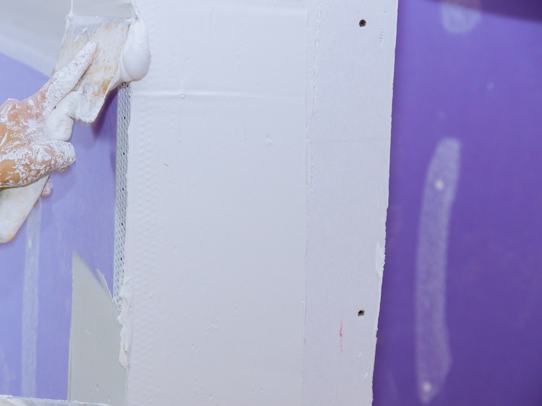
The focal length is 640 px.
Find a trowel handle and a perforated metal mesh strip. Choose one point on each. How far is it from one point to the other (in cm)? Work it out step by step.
Trowel handle: at (29, 194), depth: about 59.7 cm
Perforated metal mesh strip: at (120, 192), depth: about 55.4 cm
Difference in the image plane: about 9.3 cm
Depth difference = 59.7 - 55.4 = 4.3 cm
Distance = sqrt(difference in the image plane^2 + depth difference^2) = sqrt(9.3^2 + 4.3^2) = 10.2 cm
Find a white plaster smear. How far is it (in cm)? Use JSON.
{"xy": [434, 269], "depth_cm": 66.6}
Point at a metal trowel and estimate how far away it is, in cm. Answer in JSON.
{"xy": [83, 99], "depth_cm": 55.1}
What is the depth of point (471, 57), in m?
0.646
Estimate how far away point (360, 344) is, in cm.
63.6
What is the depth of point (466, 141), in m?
0.657
